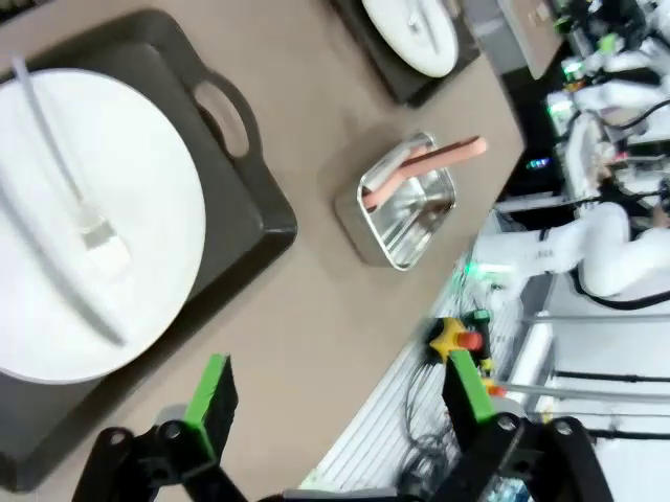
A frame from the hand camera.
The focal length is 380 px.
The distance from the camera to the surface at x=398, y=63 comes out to fifty-five centimetres.
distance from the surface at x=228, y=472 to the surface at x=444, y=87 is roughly sixty-seven centimetres
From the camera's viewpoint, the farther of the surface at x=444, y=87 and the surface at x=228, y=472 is the surface at x=444, y=87.
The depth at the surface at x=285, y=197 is thirty-nine centimetres.
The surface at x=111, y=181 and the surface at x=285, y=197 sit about seventeen centimetres from each other.
